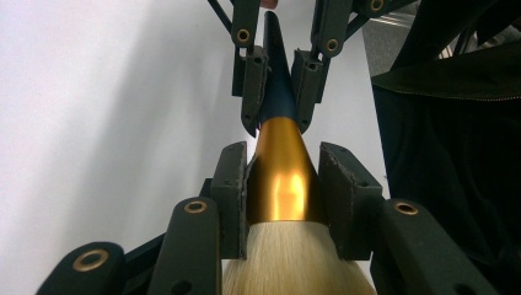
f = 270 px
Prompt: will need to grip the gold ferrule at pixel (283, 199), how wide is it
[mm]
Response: About 20 millimeters

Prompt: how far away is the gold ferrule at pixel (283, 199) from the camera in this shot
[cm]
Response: About 7.7 centimeters

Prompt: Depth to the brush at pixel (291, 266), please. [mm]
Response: About 64 millimeters

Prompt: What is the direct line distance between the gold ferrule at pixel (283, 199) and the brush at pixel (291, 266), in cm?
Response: About 1.9 centimeters

